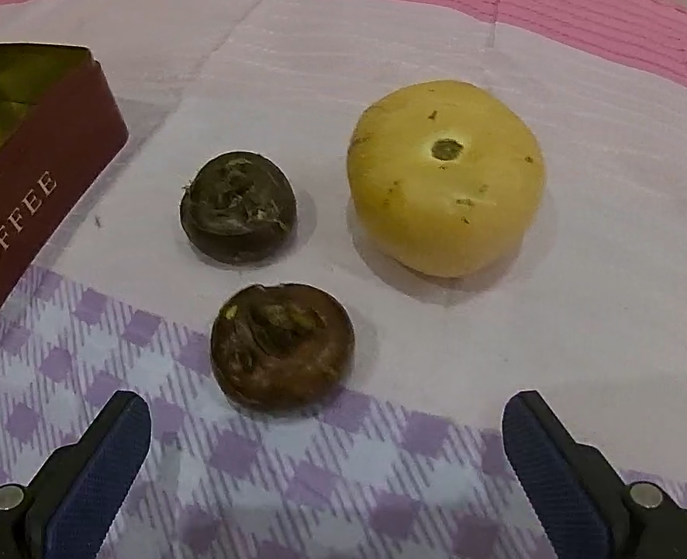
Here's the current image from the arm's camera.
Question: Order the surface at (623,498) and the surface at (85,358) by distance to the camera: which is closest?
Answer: surface at (623,498)

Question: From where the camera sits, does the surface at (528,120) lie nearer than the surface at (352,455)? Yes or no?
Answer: No.

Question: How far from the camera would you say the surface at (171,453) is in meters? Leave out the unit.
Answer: 0.135

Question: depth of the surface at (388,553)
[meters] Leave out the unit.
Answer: 0.120

